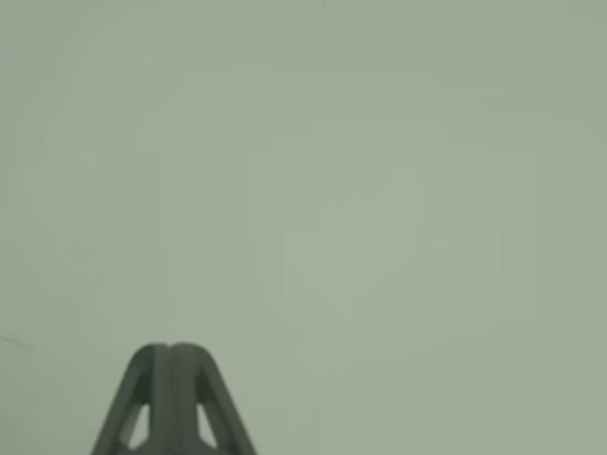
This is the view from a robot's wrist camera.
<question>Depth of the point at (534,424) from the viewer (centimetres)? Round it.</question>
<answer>65 centimeters</answer>
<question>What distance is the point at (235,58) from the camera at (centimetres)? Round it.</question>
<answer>51 centimeters</answer>
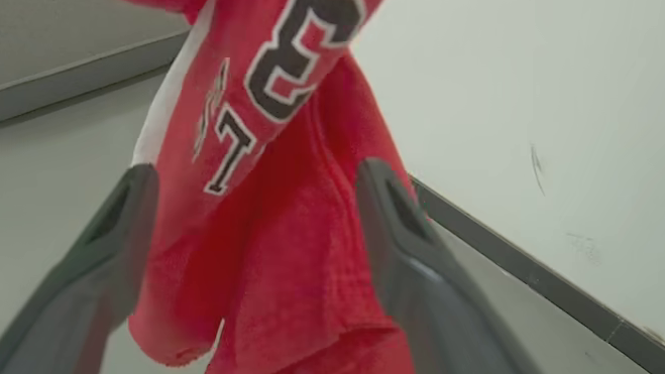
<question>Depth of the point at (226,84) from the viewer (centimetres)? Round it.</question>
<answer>10 centimeters</answer>
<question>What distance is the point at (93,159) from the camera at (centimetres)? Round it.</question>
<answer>82 centimeters</answer>
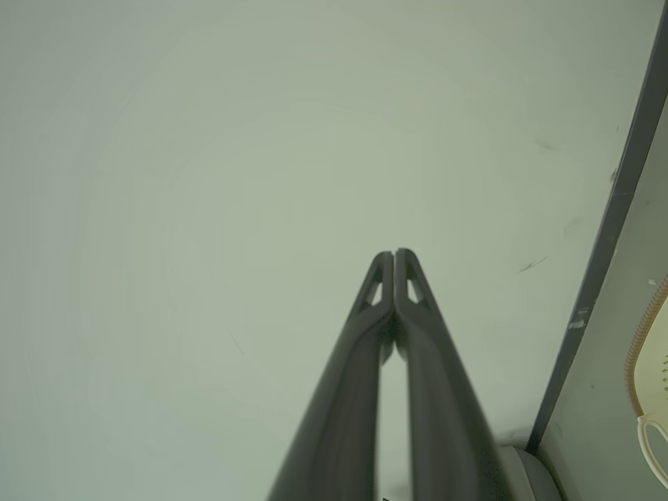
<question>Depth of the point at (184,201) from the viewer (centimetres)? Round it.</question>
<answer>56 centimeters</answer>
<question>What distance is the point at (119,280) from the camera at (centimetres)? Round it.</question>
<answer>65 centimeters</answer>
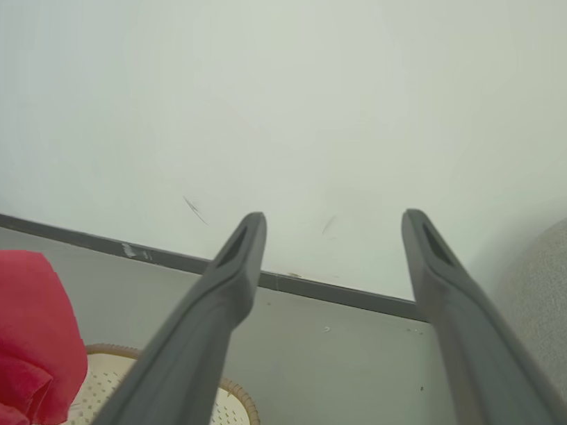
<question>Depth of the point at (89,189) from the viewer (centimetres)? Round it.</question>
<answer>71 centimeters</answer>
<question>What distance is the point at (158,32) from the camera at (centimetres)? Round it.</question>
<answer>46 centimeters</answer>
